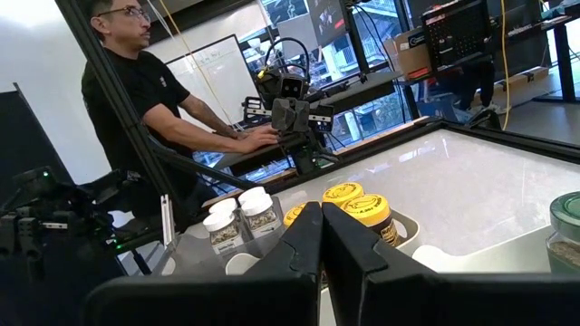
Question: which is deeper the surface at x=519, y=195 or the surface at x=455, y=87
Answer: The surface at x=455, y=87.

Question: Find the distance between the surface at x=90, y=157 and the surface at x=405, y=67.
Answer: 2.82 meters.

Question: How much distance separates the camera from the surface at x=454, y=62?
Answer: 2.27 meters.

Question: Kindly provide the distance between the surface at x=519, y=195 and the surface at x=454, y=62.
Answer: 2.26 meters.

